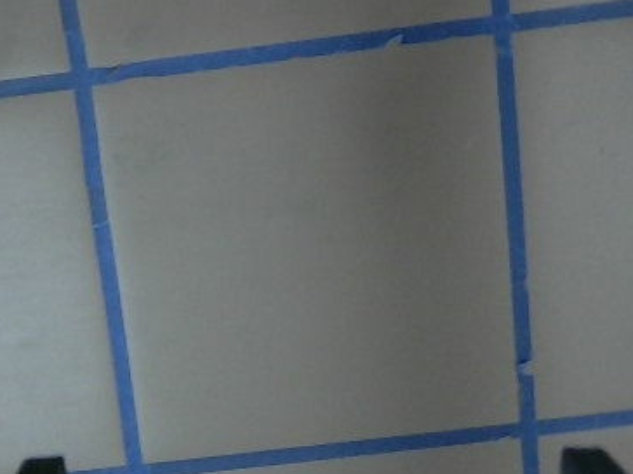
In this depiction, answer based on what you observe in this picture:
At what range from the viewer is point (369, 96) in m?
0.456

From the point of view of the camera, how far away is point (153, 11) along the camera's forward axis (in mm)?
437

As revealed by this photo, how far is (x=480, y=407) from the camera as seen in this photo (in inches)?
19.78

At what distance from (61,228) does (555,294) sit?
291 mm

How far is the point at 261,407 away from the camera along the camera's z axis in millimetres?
494

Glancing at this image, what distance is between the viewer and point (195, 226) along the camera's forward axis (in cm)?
46.6

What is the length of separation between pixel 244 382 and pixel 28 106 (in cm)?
20.6

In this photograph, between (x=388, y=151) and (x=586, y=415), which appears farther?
(x=586, y=415)

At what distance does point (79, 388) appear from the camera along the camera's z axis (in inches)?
19.06

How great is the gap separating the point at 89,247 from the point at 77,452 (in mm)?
129

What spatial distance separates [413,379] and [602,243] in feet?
0.444

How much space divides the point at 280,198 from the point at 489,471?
0.692 ft

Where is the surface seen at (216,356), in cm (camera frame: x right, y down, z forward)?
(-6.0, 7.1, 48.5)

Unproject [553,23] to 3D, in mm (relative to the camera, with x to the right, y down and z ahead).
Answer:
(131, -119, 453)

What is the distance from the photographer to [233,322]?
18.94 inches

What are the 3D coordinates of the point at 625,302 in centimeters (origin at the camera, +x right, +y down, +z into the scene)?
(17.9, 3.8, 49.3)

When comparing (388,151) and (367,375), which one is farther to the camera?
(367,375)

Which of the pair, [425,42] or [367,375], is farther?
[367,375]

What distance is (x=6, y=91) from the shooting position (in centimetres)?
44.2

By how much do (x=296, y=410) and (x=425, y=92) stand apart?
0.667 feet

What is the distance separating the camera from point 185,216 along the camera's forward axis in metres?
0.465
